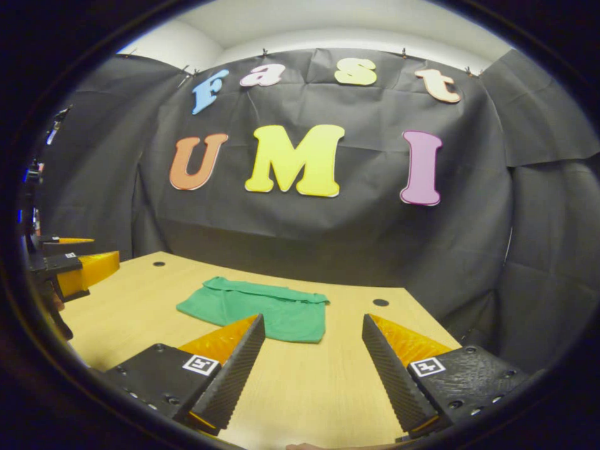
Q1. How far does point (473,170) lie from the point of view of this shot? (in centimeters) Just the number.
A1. 51.2

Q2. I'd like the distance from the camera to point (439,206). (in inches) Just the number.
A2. 22.4

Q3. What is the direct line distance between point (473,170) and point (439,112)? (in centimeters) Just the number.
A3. 30.7

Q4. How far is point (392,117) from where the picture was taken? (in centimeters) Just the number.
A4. 61.5

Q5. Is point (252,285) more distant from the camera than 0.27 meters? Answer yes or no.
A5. Yes

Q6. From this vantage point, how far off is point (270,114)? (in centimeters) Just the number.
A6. 72.0

